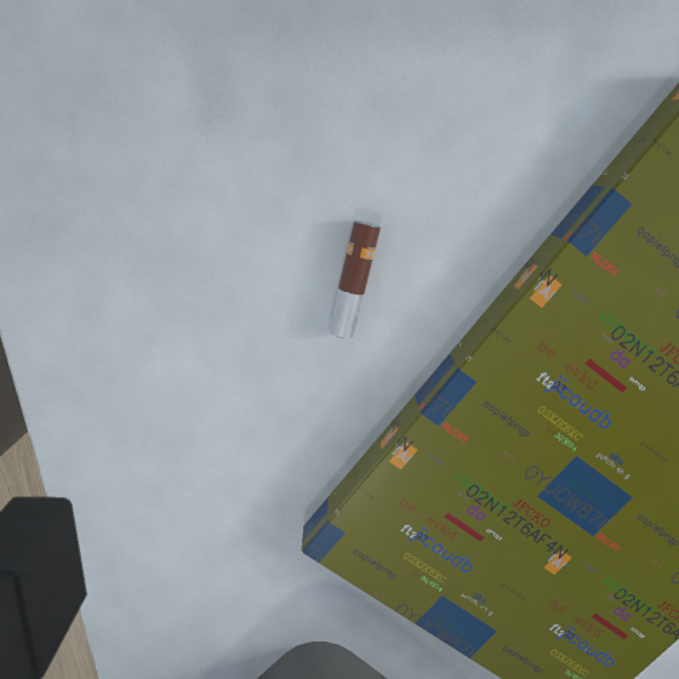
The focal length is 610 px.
* **real distance the surface at column 331, row 635 to the book at column 542, row 451 (meters):** 0.136
* **sensor-to-battery at column 354, row 279 distance (meters):** 0.229
* **nearer to lens (the surface at column 492, row 117 / the surface at column 292, row 525):** surface at column 492, row 117
* **the book at column 542, row 451 depth value (meters):** 0.241
